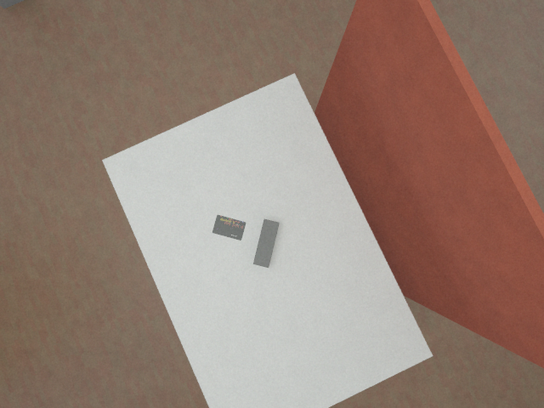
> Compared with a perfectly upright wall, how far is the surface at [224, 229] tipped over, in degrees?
90 deg
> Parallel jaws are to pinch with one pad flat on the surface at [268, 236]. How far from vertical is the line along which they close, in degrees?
0 deg
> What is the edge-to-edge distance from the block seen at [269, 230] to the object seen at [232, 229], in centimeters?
4.7 centimeters
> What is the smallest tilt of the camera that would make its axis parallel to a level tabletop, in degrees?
86 deg
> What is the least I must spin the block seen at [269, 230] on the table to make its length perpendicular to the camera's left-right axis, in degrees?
12 deg
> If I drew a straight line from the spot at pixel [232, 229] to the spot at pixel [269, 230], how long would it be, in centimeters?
10.9 centimeters
